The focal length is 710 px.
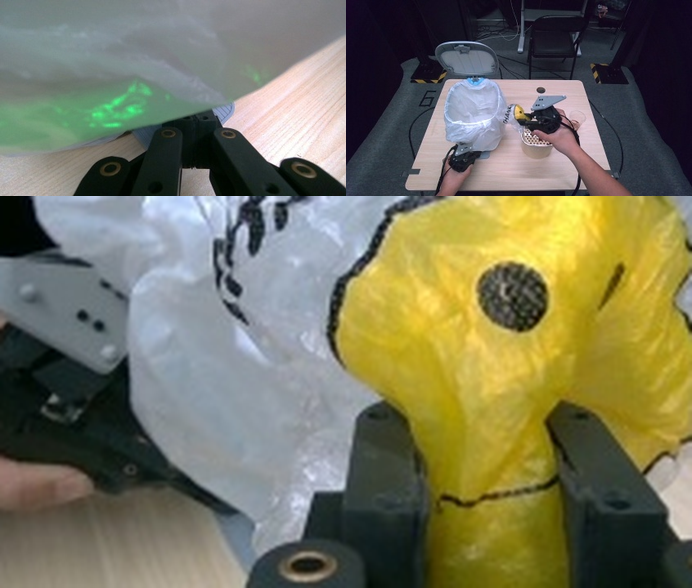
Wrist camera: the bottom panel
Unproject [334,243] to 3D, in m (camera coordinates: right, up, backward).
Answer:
(-0.001, 0.023, -0.109)

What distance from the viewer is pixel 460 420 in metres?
0.09

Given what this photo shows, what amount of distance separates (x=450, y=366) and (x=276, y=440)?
152 mm

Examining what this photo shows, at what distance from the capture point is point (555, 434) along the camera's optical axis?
0.09 meters

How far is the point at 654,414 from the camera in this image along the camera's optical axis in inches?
4.49

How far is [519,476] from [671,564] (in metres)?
0.02

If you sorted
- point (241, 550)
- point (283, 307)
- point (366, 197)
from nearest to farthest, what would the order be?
1. point (366, 197)
2. point (283, 307)
3. point (241, 550)

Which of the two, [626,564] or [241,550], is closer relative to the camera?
[626,564]

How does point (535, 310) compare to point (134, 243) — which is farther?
point (134, 243)

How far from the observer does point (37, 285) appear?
0.28 m

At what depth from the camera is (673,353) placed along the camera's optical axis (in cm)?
10.7

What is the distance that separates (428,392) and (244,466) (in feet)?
0.55

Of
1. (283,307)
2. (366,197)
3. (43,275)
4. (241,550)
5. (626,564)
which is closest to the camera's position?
(626,564)

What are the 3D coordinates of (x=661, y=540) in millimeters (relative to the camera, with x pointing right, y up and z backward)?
(34, -16, -73)

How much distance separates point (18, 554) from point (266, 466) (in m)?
0.21

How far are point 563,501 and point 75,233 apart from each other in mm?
180

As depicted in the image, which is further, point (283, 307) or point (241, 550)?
point (241, 550)

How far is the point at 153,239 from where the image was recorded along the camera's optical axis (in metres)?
0.19

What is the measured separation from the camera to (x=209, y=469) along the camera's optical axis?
0.26m

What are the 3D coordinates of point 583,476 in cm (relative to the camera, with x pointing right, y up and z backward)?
(2.8, -1.0, -8.0)

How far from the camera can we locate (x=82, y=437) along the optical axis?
0.32 meters

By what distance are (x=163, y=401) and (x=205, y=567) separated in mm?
160

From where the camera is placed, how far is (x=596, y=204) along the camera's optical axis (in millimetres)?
88
